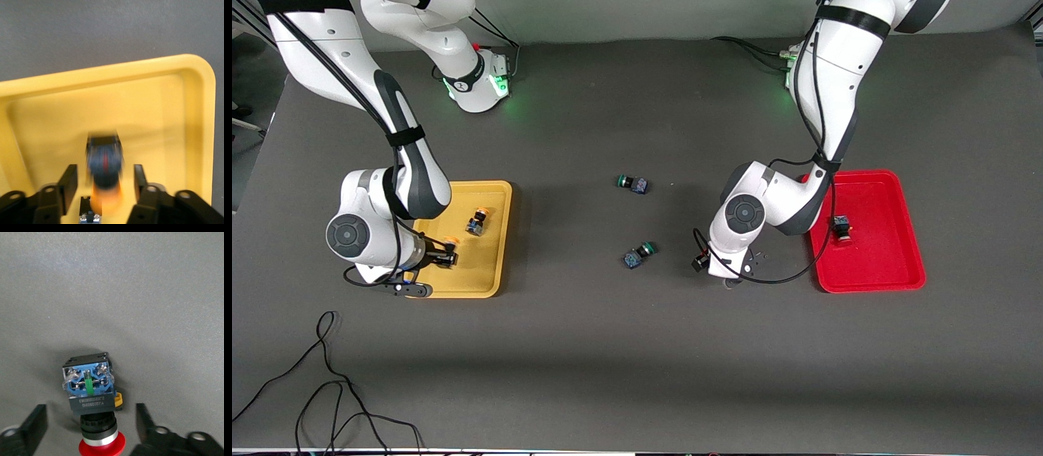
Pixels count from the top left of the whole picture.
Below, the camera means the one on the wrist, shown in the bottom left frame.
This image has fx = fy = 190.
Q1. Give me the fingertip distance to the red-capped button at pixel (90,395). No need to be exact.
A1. Around 4 centimetres to the red-capped button at pixel (90,395).

